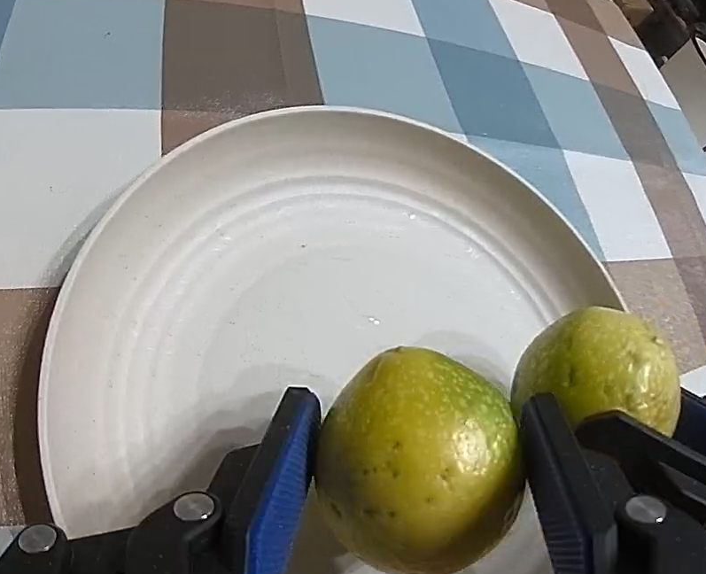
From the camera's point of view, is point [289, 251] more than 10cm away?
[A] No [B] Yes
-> B
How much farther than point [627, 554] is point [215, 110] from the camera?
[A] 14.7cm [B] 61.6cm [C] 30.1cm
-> A
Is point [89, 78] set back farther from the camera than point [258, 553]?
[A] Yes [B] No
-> A
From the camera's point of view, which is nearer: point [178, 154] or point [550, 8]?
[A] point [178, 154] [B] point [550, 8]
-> A
